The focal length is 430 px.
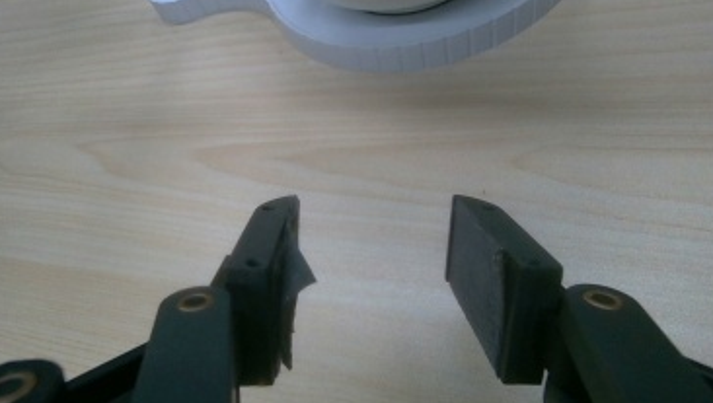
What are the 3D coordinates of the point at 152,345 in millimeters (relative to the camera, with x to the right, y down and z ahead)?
(-29, 21, 59)

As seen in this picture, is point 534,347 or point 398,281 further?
point 398,281

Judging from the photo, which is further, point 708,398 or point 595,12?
point 595,12

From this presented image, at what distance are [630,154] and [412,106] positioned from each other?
0.276 feet

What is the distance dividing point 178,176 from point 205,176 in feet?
0.05

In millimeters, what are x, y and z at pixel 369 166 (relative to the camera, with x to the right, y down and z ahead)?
(5, -15, 179)

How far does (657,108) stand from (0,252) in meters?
0.31

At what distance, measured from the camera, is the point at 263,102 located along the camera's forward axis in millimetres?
212

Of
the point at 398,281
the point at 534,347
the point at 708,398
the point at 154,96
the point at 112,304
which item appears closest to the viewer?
the point at 708,398

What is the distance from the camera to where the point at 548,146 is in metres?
0.16

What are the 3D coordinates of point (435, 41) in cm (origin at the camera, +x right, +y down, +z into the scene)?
(3.4, -7.0, 18.5)

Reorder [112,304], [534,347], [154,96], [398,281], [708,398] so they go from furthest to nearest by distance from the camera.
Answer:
[154,96] > [112,304] > [398,281] > [534,347] > [708,398]

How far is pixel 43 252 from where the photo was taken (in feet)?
0.67

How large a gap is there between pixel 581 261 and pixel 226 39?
0.699 ft

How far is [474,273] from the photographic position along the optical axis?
9.0cm

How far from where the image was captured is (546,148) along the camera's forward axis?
0.16m

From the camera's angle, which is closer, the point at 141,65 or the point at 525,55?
the point at 525,55

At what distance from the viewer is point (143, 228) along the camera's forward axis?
195 millimetres

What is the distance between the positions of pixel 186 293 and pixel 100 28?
29.6cm

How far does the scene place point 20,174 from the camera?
0.24 meters

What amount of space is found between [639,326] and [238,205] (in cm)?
15.6

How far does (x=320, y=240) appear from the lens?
0.17m

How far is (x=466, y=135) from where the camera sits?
0.17 meters
